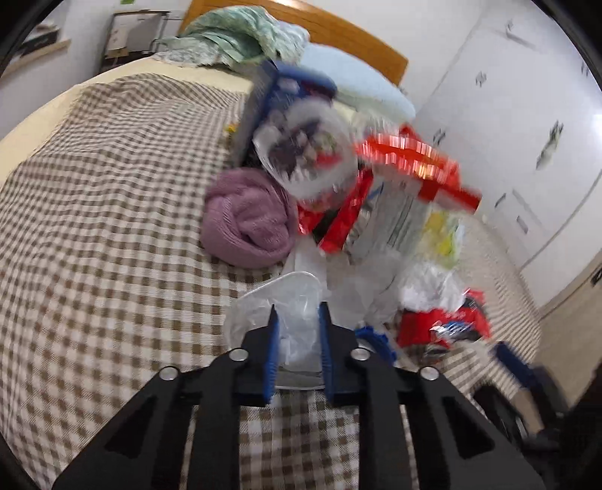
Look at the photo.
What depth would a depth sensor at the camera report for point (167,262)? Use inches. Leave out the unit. 5.5
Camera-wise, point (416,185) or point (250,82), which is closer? point (416,185)
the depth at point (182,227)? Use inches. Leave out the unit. 6.4
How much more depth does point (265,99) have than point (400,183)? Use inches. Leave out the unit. 0.9
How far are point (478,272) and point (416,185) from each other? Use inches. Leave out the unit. 16.9
